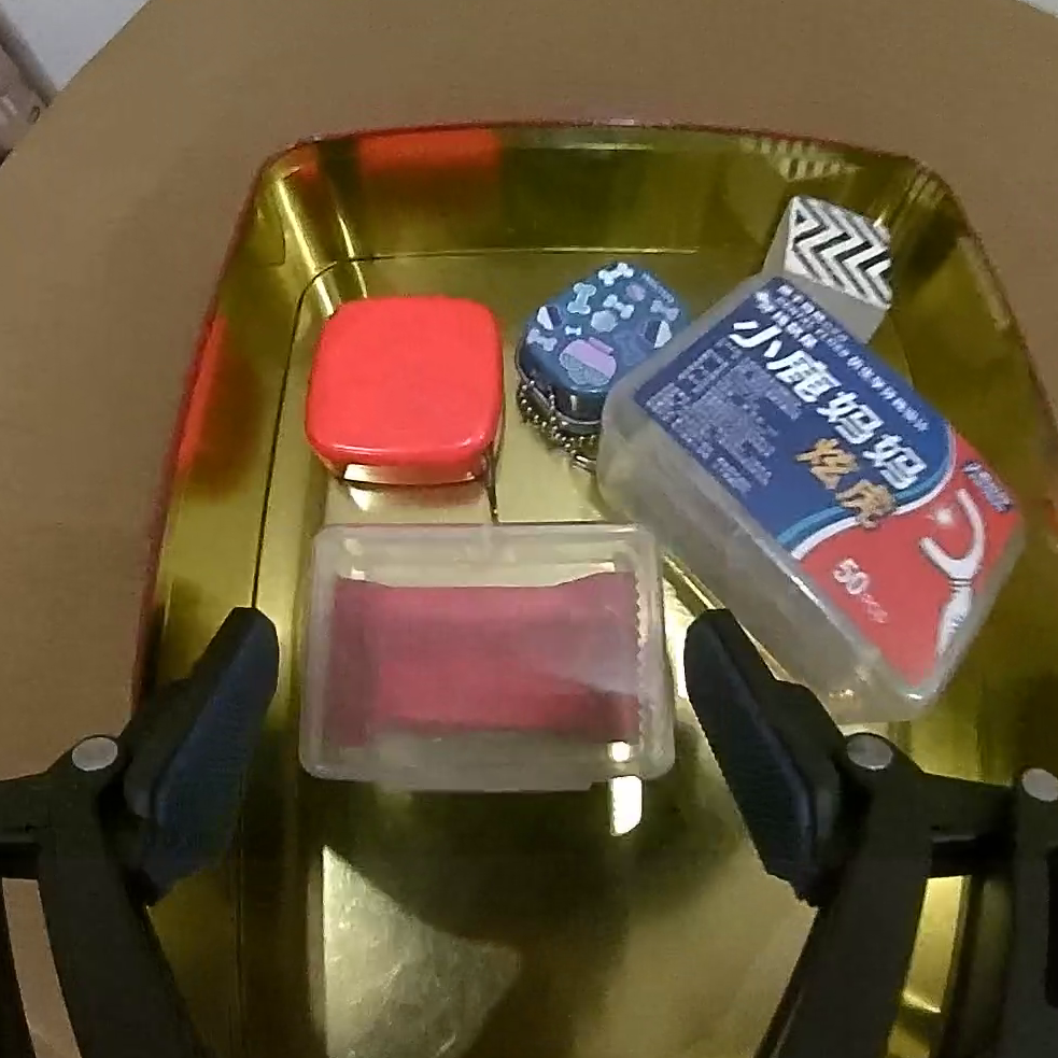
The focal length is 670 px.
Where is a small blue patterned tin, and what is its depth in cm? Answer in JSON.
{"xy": [595, 341], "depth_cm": 14.9}
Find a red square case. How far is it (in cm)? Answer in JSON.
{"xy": [401, 391], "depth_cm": 15.4}
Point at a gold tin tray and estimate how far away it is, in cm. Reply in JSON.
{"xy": [1012, 400], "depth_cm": 11.9}
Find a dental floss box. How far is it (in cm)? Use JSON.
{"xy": [818, 488], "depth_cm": 11.9}
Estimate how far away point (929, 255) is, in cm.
14.5
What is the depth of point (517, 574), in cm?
13.0
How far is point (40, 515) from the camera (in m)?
0.165
